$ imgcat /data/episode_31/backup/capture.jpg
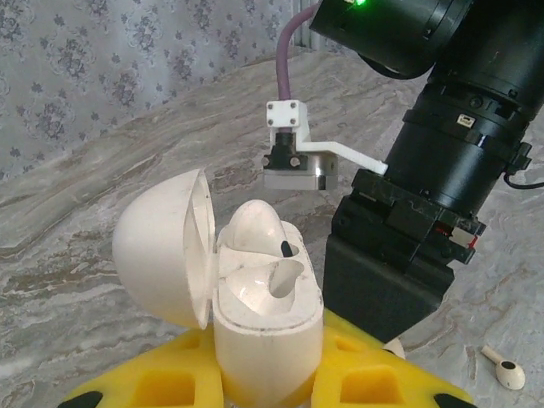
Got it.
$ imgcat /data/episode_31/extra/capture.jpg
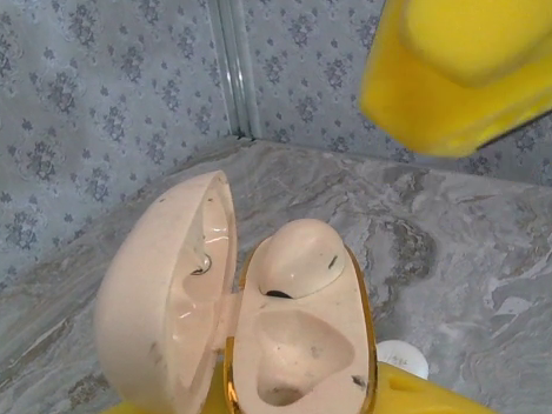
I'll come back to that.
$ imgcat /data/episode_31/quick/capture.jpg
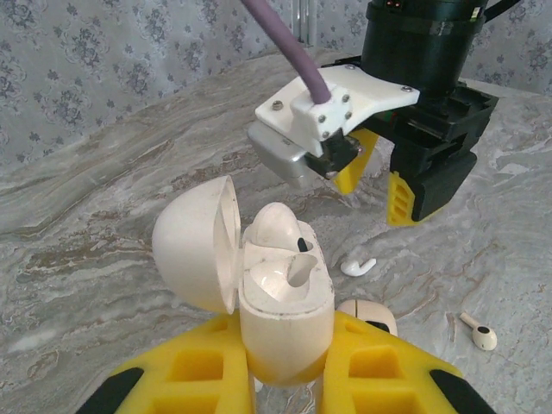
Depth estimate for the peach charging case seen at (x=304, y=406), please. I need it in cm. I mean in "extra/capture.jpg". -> 6.0 cm
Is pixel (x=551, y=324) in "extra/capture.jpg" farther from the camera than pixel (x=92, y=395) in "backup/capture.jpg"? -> yes
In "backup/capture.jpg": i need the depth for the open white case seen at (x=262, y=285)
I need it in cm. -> 7.6 cm
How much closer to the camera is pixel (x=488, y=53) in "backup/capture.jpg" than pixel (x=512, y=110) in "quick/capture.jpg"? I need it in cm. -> 30.1 cm
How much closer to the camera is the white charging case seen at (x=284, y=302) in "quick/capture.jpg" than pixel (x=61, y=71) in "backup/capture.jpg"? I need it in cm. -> 42.9 cm
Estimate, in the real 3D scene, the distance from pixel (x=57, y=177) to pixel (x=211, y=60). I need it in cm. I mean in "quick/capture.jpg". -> 36.2 cm
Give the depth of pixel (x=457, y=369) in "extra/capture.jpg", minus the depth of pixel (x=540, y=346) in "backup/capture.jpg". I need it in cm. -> 9.4 cm
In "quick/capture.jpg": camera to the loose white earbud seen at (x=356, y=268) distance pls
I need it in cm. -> 28.9 cm
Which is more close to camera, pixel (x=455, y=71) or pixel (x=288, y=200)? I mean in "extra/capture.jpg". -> pixel (x=455, y=71)
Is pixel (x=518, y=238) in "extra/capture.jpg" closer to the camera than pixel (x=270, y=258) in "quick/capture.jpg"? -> no
